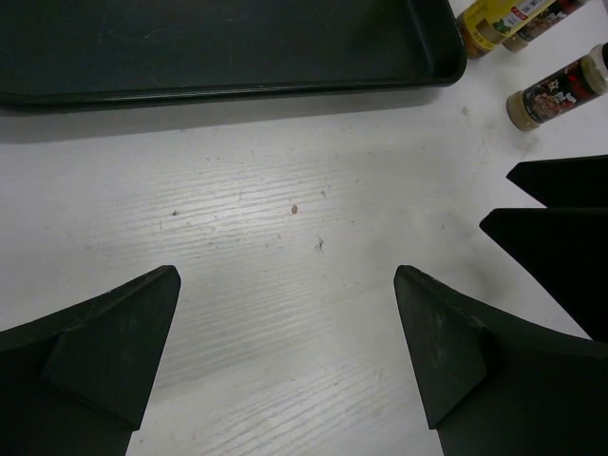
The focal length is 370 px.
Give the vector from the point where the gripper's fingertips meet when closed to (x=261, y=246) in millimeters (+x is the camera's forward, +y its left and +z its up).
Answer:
(65, 16, 9)

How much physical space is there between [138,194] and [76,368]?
0.123 meters

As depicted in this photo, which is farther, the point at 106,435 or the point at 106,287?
the point at 106,287

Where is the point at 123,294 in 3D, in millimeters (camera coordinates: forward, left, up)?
(109, 51, -18)

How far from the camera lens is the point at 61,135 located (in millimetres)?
181

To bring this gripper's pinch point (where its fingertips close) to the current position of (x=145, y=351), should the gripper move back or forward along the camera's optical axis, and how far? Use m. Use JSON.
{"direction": "back", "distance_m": 0.029}

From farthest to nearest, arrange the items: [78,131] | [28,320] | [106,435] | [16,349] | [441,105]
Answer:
[441,105] → [78,131] → [28,320] → [106,435] → [16,349]

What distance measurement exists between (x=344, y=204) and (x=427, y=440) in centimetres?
16.0

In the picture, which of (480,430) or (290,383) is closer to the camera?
(480,430)

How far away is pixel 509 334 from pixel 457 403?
0.027 metres

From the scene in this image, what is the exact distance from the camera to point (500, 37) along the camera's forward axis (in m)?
0.317

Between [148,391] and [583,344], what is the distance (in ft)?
0.396

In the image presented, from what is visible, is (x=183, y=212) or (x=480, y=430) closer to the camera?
(x=480, y=430)

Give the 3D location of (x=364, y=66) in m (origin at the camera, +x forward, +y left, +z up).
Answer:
(0.280, -0.051, 0.126)

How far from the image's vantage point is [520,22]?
303 millimetres

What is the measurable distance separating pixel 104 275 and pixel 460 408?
6.27 inches

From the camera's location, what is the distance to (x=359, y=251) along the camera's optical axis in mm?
244

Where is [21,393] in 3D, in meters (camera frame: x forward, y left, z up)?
(0.067, 0.051, -0.029)

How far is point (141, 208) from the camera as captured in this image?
190 mm

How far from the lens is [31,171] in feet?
0.566

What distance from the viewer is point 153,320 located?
0.415ft

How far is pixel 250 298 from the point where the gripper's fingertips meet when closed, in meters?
0.062

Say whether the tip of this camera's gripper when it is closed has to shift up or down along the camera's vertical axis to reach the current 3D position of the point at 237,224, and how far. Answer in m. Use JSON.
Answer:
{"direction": "up", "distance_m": 0.022}

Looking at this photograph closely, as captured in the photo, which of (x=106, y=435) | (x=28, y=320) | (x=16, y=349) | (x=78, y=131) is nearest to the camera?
(x=16, y=349)

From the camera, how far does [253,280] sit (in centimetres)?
20.8

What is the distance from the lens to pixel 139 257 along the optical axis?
0.606ft

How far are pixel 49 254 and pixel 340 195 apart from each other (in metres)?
0.166
